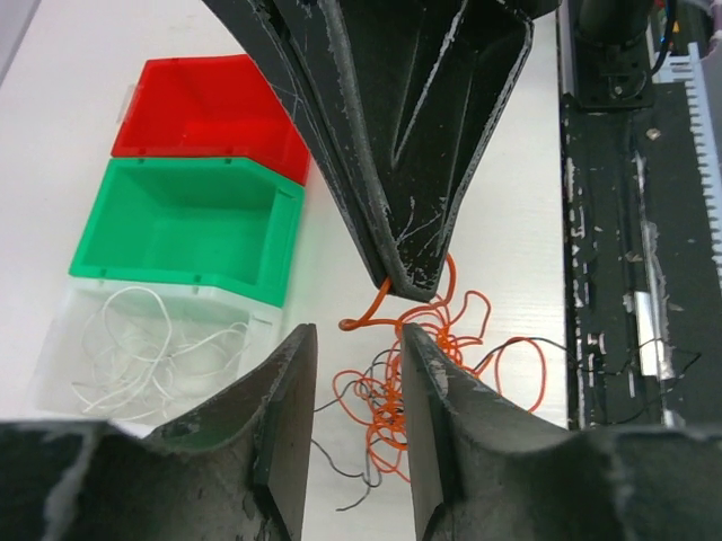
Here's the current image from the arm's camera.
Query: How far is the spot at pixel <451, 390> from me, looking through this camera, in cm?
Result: 9.2
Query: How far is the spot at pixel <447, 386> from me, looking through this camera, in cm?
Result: 9.4
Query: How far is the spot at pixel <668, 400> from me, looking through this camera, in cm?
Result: 36.7
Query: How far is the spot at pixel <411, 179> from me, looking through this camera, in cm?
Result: 12.9
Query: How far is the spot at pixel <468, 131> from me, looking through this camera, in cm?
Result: 13.6
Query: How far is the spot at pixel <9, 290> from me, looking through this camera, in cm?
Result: 52.2
